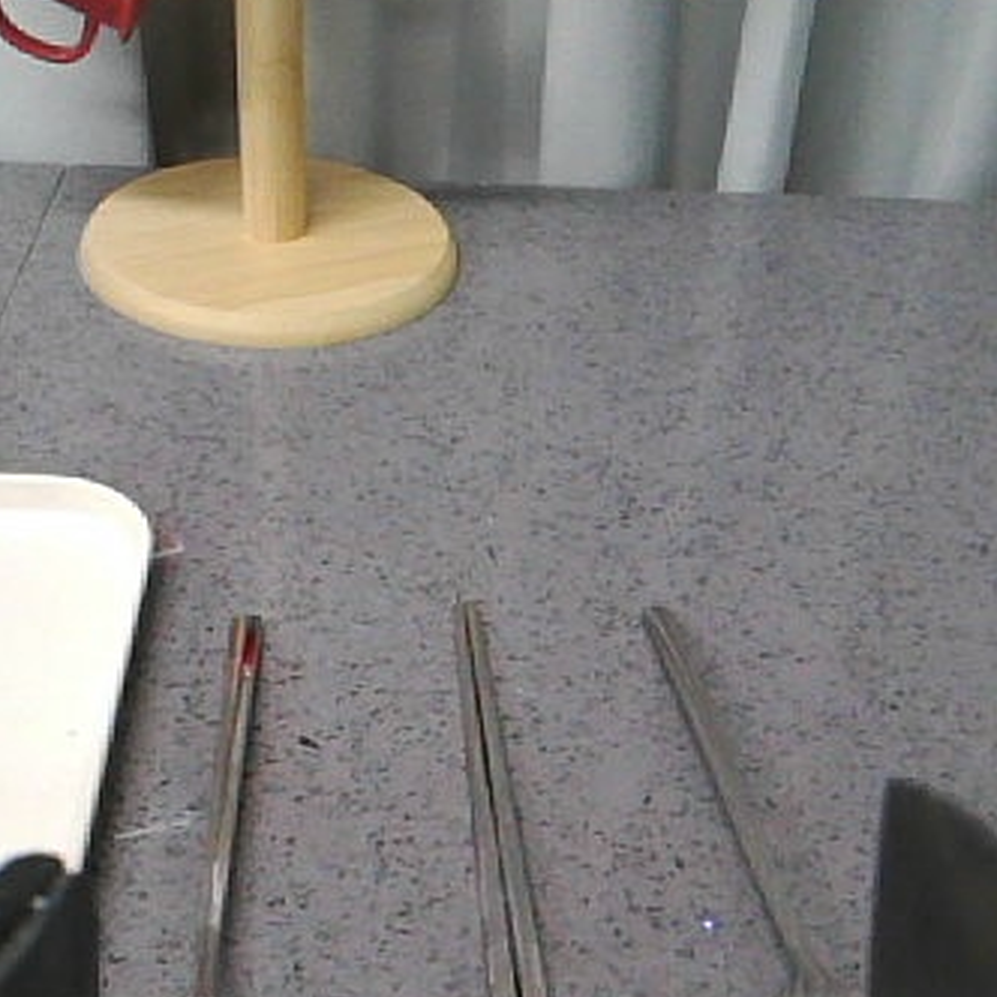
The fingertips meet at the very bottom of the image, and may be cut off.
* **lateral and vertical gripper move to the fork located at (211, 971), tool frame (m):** left by 0.06, then down by 0.13
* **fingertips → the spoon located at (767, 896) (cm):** 25
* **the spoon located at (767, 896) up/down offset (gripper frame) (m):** down by 0.13
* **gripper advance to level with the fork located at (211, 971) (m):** 0.17
